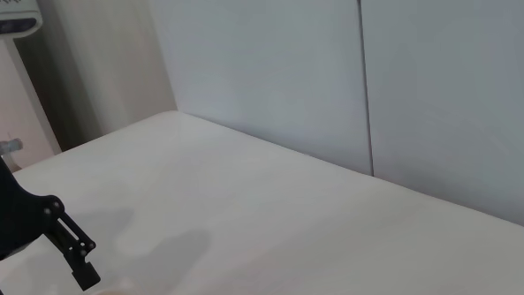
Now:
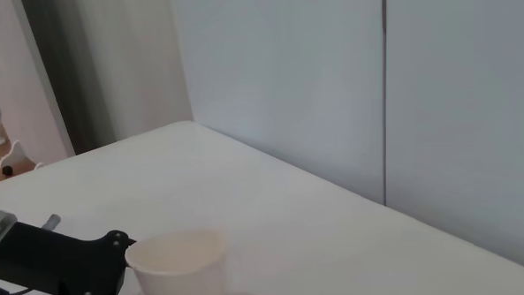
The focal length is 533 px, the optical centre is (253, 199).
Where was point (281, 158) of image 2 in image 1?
[266, 139]
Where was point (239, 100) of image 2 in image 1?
[219, 84]
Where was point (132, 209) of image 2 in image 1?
[120, 200]
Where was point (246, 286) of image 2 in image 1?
[236, 265]
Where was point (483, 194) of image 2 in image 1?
[466, 156]
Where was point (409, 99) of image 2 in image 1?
[387, 66]
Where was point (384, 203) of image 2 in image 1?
[372, 174]
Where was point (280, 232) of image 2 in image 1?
[268, 211]
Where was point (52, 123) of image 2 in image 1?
[37, 126]
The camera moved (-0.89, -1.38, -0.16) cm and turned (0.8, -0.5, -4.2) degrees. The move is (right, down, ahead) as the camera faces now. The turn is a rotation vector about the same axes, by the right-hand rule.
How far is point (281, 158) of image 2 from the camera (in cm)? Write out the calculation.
Same point in image 1: (266, 139)
Lens distortion: small
Corrected for the turn = (266, 139) rotated by (-0.8, 0.5, 4.2) degrees = (275, 148)
Shift in y = 148 − 158 = -10 px
Pixels from centre = 148 − 199 = -51 px
Depth = (focal length × move down − pixels from centre × move ahead) / shift = (533 × (-1.38) − (-51) × (-0.16)) / (-10) = (-735.54 − 8.16) / (-10) = -743.7 / (-10) = 74.4 cm
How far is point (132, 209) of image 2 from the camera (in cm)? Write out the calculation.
Same point in image 1: (120, 200)
Lens distortion: small
Corrected for the turn = (120, 200) rotated by (-0.8, 0.5, 4.2) degrees = (125, 198)
Shift in y = 198 − 209 = -11 px
Pixels from centre = 198 − 199 = -1 px
Depth = (focal length × move down − pixels from centre × move ahead) / shift = (533 × (-1.38) − (-1) × (-0.16)) / (-11) = (-735.54 − 0.16) / (-11) = -735.7 / (-11) = 66.9 cm
